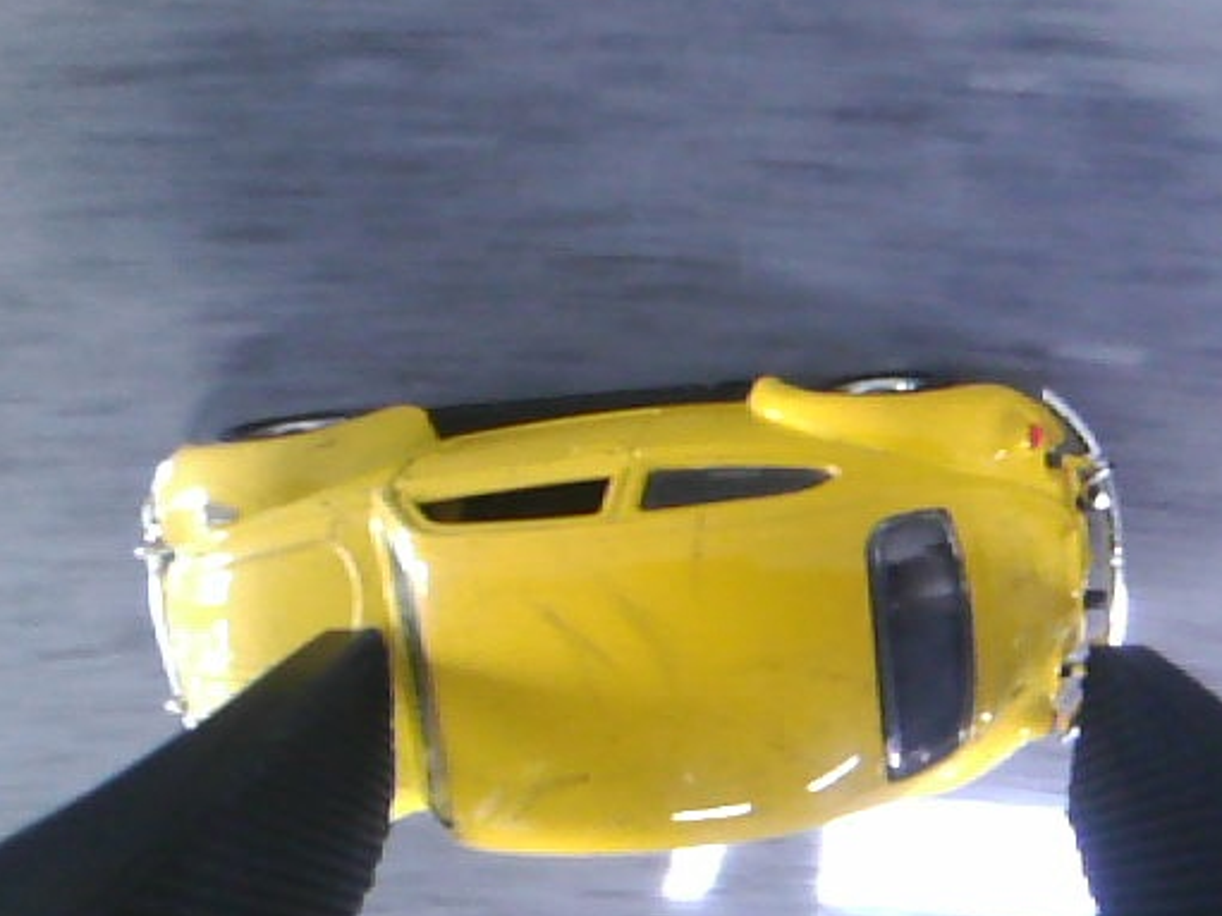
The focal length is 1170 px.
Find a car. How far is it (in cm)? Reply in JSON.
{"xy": [754, 608], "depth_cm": 11.2}
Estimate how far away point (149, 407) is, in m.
0.148
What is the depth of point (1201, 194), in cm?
13.3
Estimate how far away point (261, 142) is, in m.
0.140
